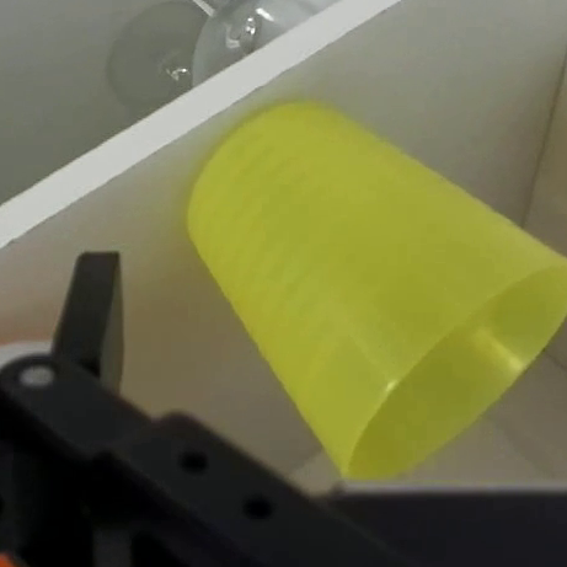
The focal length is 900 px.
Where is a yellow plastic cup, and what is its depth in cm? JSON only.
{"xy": [401, 299], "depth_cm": 20.5}
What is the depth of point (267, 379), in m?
0.37
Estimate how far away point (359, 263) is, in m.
0.21
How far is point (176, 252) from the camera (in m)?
0.27
